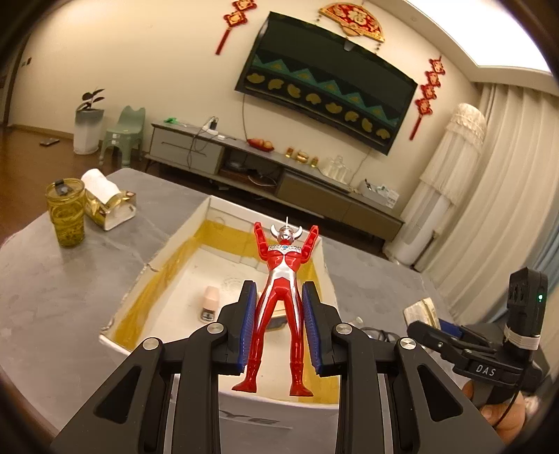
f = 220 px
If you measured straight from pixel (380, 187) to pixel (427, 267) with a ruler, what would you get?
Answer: 0.95 m
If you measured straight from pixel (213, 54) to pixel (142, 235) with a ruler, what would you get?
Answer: 1.80 m
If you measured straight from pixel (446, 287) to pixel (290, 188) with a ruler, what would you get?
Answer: 1.68 m
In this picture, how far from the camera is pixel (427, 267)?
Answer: 1.76 m
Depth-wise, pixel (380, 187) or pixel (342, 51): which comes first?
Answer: pixel (342, 51)
